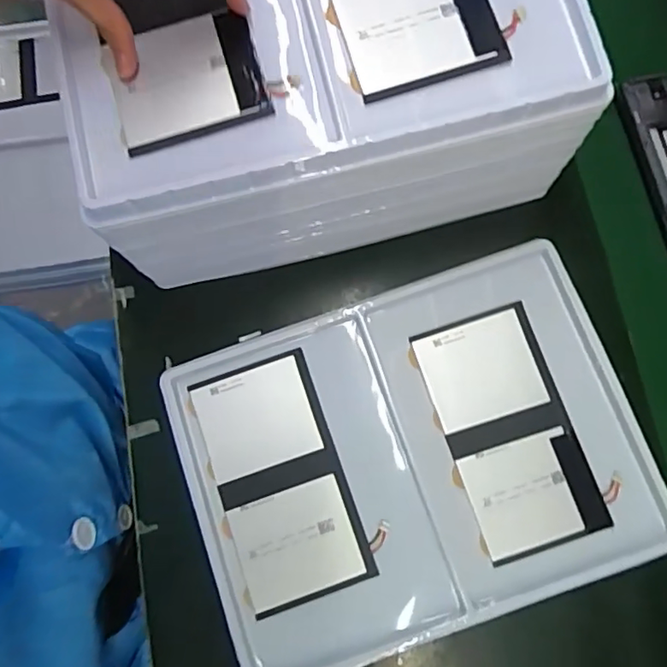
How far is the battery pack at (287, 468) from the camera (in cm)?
42.6
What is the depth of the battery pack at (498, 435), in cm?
42.8
